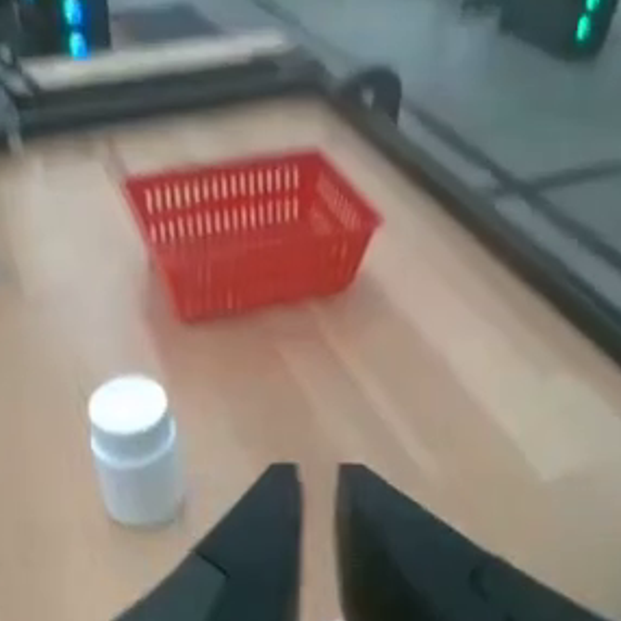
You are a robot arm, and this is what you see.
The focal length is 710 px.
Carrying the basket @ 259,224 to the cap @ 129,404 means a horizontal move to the left in the frame.
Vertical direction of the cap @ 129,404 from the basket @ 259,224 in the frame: down
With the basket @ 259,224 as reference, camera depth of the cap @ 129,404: closer.
